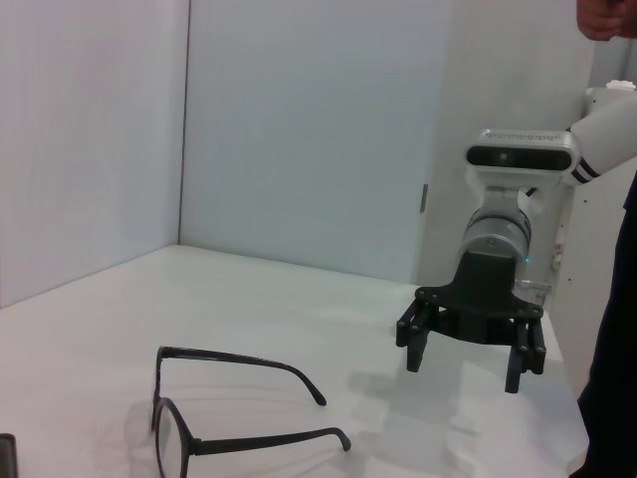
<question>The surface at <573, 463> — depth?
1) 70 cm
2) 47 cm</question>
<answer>2</answer>
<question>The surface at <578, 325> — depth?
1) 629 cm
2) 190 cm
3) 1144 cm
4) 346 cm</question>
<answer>2</answer>
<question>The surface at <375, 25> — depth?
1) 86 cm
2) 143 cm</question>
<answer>1</answer>
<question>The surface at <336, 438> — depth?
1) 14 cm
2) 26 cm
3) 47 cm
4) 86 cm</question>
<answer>3</answer>
